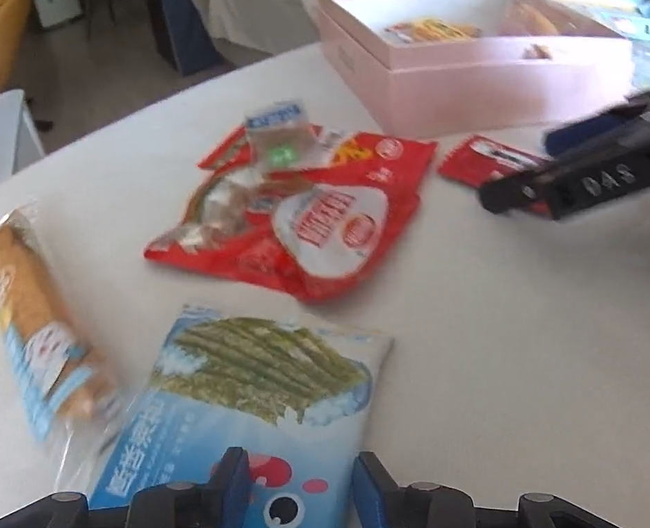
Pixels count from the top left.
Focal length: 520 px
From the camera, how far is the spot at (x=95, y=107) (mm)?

1851 millimeters

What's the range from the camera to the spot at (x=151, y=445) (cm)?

16.6 centimeters

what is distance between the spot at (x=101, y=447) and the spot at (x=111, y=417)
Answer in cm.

1.4 centimeters

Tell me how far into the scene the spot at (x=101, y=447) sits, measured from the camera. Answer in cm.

18.5 centimeters

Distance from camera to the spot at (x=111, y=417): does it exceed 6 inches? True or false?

true

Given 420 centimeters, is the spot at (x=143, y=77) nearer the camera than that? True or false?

true

